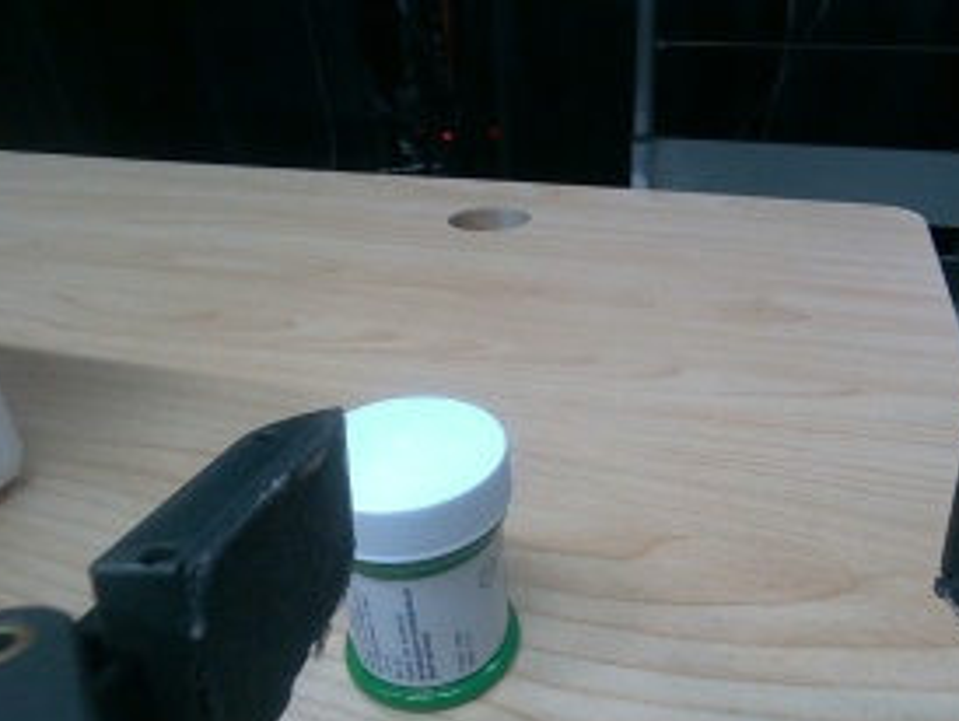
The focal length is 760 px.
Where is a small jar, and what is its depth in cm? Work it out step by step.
Position in the image: (432, 631)
Edges: (434, 400), (434, 708)
Size in pixels = 708 - 400 = 308 px
Actual size: about 6.4 cm
Distance = focal length * actual size / size in pixels = 760 * 6.4 / 308 = 15.8 cm
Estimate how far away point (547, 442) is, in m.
0.247
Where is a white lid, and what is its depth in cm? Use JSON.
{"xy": [428, 446], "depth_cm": 14.8}
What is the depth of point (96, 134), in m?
1.747
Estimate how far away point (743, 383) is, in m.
0.279
